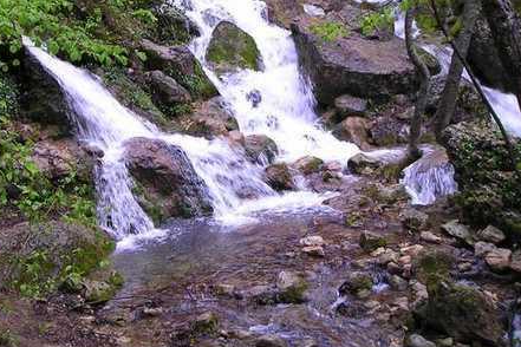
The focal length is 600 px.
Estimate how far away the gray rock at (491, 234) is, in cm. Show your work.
Endpoints: (477, 231), (505, 239)
True size ≈ 37.8 cm
Apparent size = √((505 - 477)² + (239 - 231)²) = 29 px
Depth = focal length · true size / apparent size = 600 · 37.8 / 29 = 782.1 cm
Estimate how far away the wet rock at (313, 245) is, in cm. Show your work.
Endpoints: (300, 245), (324, 245)
True size ≈ 34.4 cm
Apparent size = 324 - 300 = 24 px
Depth = focal length · true size / apparent size = 600 · 34.4 / 24 = 860.0 cm
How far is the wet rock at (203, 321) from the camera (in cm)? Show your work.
Endpoints: (191, 323), (217, 323)
True size ≈ 27.3 cm
Apparent size = 217 - 191 = 26 px
Depth = focal length · true size / apparent size = 600 · 27.3 / 26 = 630.0 cm
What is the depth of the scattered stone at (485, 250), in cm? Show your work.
Endpoints: (473, 246), (497, 247)
True size ≈ 29.7 cm
Apparent size = √((497 - 473)² + (247 - 246)²) = 24 px
Depth = focal length · true size / apparent size = 600 · 29.7 / 24 = 742.5 cm
